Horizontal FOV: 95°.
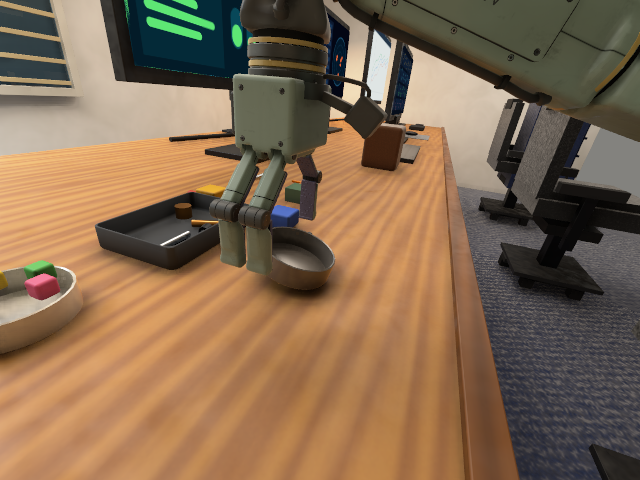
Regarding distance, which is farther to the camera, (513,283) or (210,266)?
(513,283)

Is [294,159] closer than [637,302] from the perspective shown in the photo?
Yes

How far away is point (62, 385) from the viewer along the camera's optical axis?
0.720 ft

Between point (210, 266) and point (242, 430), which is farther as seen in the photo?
point (210, 266)

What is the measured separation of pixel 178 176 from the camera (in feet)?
2.380

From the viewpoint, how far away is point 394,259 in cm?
44.0

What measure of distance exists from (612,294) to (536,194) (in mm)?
970

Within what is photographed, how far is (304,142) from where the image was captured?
243 millimetres

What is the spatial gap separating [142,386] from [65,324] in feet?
0.370

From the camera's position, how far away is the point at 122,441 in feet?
0.621

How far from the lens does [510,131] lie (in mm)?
2454

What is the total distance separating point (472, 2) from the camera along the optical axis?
0.628 ft

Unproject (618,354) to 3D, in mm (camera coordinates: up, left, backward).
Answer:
(-531, -1385, -1365)

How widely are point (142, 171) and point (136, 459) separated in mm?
716

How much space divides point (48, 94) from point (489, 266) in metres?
3.073

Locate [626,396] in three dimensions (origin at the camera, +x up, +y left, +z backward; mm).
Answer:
(-616, -1207, -1158)

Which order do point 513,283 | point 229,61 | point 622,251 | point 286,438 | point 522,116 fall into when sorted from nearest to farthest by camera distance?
point 286,438, point 229,61, point 513,283, point 622,251, point 522,116

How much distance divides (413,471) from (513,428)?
1.121 metres

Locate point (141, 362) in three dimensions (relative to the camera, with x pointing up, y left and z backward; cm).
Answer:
(-10.1, 14.7, -24.3)

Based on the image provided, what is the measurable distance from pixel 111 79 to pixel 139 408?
282.6 cm

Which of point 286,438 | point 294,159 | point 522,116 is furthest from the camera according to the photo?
point 522,116

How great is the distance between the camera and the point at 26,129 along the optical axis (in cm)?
183.3

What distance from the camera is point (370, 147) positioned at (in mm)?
979
